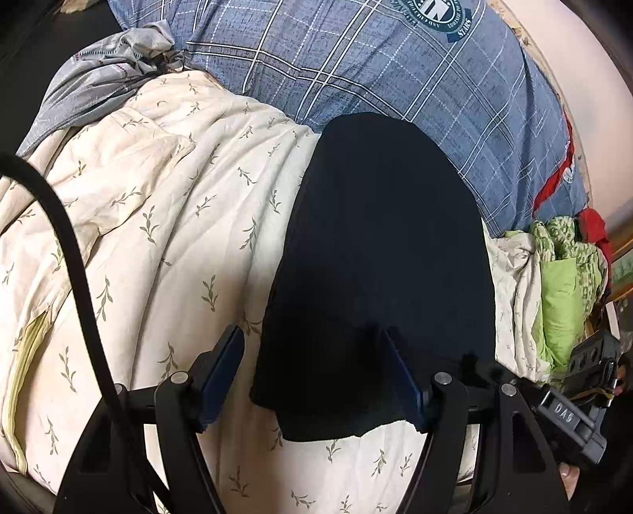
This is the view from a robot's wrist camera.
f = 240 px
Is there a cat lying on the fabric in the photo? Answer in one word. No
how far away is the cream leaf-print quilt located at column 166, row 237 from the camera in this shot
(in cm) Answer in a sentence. I'd say 15.0 cm.
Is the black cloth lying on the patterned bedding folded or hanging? Folded
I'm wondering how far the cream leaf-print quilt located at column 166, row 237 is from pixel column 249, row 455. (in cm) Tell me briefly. ~16.3 cm
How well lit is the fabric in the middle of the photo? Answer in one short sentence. The fabric is brightly lit, with its pattern clearly visible.
